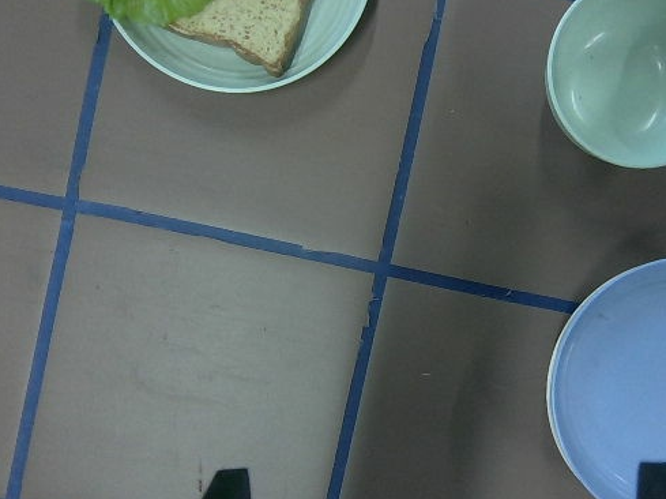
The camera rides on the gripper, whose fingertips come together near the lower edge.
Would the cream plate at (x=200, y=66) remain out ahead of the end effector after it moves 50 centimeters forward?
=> No
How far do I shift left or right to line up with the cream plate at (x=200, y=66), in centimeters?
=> 15.4 left
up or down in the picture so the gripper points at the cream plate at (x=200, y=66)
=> up
